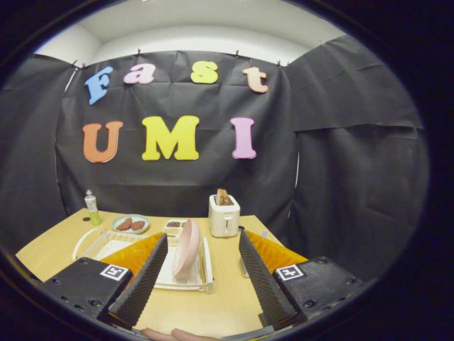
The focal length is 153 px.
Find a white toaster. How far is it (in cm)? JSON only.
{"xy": [223, 215], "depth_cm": 62.9}
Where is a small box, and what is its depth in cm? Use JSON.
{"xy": [174, 227], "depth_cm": 71.3}
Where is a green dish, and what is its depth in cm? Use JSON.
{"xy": [130, 223], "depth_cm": 69.1}
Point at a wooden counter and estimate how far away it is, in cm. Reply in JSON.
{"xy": [225, 284], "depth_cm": 34.1}
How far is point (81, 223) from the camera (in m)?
0.60
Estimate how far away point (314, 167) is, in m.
0.80
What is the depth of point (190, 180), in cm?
94.0
